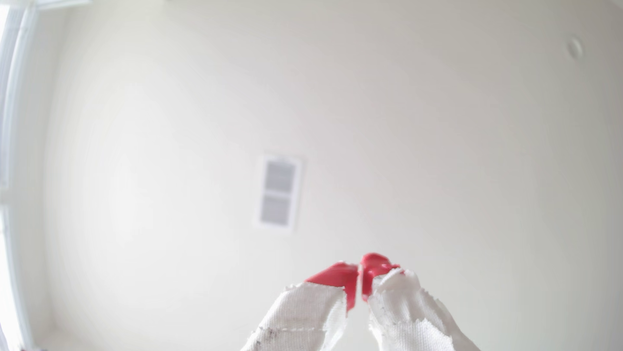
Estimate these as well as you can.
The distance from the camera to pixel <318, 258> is 116 centimeters.
